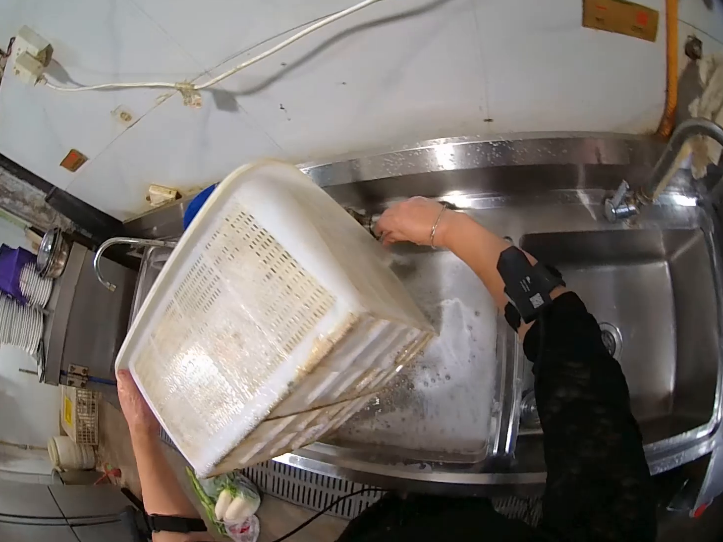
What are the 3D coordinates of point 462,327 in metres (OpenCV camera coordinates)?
(0.212, 0.118, 0.605)

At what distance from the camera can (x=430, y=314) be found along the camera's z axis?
63.7 cm

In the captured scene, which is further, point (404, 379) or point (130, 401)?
point (404, 379)

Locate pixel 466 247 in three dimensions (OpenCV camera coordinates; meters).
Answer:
(0.132, -0.029, 0.369)

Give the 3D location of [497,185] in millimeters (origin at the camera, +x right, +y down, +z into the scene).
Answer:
(318, -197, 643)

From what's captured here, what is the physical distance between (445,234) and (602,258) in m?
0.611

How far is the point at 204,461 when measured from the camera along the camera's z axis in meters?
0.280

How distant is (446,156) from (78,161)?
948 millimetres

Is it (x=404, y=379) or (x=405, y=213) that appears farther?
(x=404, y=379)

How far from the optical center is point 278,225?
0.945 feet

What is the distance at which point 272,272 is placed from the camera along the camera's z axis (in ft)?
0.917

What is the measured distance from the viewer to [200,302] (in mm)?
302

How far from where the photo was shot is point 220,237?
1.001 feet

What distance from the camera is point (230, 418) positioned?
0.274m

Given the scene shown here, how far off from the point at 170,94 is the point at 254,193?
34.9cm

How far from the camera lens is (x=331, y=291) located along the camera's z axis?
0.856ft

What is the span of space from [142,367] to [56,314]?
799mm

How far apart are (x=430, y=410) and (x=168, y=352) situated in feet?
1.607

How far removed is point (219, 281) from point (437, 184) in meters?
0.504

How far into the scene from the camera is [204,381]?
28.9cm
